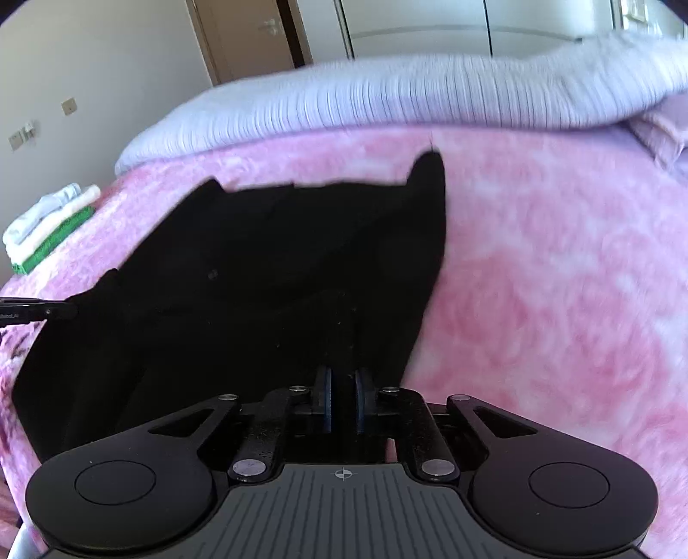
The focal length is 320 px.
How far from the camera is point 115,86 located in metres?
1.292

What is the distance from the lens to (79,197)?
61.9 cm

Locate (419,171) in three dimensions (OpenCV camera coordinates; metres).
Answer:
(0.086, -0.146, 0.340)

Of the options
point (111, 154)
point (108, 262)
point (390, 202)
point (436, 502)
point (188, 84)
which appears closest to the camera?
point (436, 502)

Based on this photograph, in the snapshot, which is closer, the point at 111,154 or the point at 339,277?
the point at 339,277

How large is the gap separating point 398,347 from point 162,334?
0.587 feet

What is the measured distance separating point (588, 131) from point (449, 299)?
1.859 feet

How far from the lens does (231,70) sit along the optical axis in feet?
6.008

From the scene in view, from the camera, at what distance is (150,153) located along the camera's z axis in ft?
2.708

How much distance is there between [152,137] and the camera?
80.9 cm

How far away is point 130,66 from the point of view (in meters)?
1.319

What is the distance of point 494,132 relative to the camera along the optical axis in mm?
470

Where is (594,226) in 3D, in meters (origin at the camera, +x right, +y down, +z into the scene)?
(0.272, -0.079, 0.263)

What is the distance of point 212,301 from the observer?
24.3 cm

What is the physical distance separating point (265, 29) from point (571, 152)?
2071mm

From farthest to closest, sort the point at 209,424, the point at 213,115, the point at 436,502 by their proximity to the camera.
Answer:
1. the point at 213,115
2. the point at 209,424
3. the point at 436,502

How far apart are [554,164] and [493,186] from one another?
0.136 metres

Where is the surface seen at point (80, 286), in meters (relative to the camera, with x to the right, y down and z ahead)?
(-0.446, -0.021, 0.404)

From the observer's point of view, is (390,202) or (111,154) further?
(111,154)

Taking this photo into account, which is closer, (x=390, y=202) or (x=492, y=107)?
(x=390, y=202)

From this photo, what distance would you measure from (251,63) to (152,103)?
74.9cm

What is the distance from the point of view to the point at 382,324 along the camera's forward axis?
20.4 cm

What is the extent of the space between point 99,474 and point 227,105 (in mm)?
900
